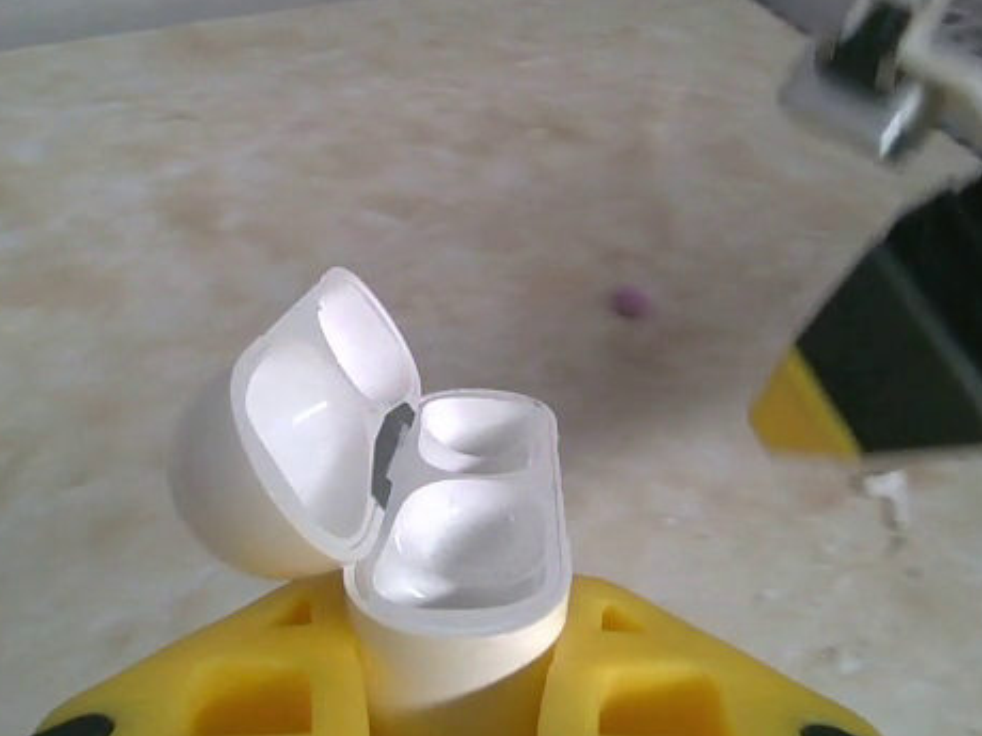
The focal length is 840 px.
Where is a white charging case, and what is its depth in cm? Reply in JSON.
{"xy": [314, 464], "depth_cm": 8.0}
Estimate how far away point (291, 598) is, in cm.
8.2
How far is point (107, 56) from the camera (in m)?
0.601
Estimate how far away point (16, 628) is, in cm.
33.3
